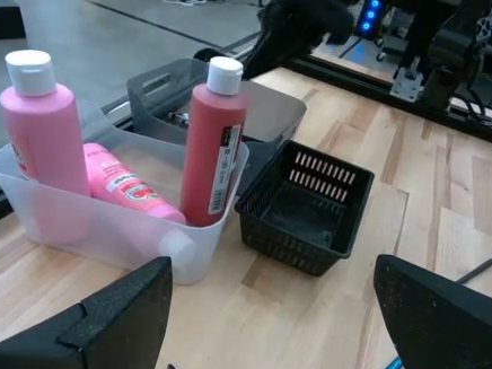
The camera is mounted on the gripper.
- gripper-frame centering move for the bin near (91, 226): 13.2 cm left and 6.0 cm down
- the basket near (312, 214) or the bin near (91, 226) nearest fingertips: the bin
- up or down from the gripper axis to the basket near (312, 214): down
